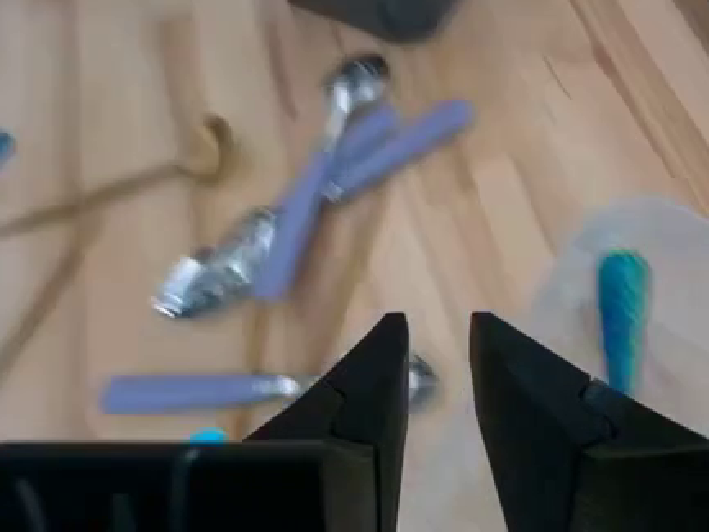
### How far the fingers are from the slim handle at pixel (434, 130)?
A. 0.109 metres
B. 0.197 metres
B.

